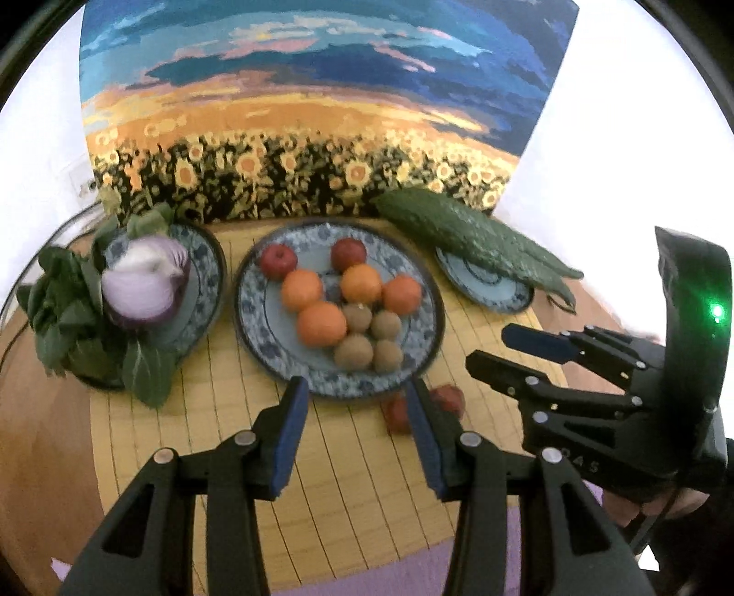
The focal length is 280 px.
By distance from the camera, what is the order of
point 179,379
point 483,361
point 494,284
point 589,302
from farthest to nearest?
point 589,302 → point 494,284 → point 179,379 → point 483,361

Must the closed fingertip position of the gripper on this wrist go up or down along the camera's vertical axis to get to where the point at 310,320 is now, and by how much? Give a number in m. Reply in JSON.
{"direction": "up", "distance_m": 0.030}

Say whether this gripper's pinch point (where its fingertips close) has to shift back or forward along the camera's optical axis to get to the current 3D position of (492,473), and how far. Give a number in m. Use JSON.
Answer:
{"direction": "back", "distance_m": 0.072}

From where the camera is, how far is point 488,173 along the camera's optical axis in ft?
0.976

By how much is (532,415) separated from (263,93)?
0.929ft

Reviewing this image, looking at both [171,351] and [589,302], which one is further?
[589,302]

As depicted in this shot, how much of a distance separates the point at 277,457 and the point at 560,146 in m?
0.455

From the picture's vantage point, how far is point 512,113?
22.7 cm

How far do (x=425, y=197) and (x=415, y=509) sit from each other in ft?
0.934

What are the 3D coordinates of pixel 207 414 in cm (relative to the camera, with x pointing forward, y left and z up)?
(16.9, 10.3, -7.1)

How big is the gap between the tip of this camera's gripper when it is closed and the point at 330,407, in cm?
7.3

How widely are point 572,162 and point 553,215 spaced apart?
0.313ft

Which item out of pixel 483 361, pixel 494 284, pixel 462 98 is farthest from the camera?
pixel 494 284

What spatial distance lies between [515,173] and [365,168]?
24.2 cm

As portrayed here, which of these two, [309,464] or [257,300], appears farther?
[257,300]

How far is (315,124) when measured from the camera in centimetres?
21.0

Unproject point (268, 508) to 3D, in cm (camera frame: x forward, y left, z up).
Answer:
(14.6, 5.7, -12.9)

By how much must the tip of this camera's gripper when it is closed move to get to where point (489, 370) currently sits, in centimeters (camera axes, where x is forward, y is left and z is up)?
(1.8, -7.9, 0.1)

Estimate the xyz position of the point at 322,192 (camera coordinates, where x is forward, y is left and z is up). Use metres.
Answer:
(0.274, 0.034, 0.126)

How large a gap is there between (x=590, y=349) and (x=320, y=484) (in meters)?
0.198

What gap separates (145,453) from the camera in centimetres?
13.9

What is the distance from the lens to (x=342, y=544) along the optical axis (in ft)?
0.465

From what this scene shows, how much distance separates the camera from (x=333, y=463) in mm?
173

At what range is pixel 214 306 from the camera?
0.640ft

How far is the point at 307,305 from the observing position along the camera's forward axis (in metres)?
0.203

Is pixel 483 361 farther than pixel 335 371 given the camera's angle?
No

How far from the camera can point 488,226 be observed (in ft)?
0.907
